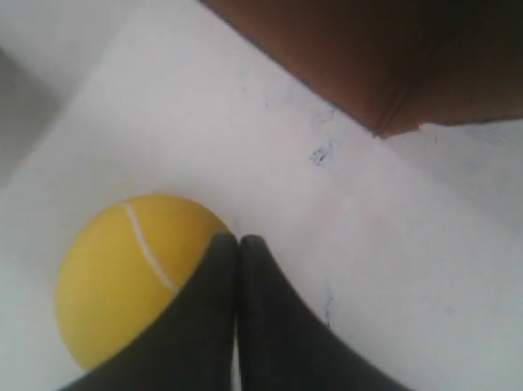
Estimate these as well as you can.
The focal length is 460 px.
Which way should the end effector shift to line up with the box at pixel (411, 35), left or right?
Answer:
Right
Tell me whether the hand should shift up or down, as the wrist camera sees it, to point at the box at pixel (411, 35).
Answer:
Up
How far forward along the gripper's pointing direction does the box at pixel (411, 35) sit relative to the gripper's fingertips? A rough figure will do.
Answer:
4 in
